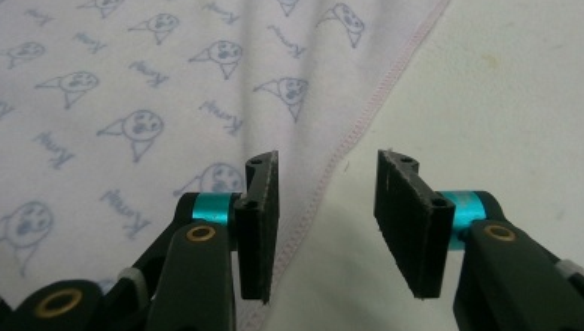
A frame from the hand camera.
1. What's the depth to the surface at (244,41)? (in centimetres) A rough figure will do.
It's 19 cm away.
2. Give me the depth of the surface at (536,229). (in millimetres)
About 118 mm.
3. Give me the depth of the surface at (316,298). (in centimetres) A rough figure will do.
Around 11 cm.
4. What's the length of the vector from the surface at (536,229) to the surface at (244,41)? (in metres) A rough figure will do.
Straight line: 0.16 m.
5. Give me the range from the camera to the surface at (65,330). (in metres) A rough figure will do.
Its depth is about 0.05 m.
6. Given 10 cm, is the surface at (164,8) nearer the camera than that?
No.
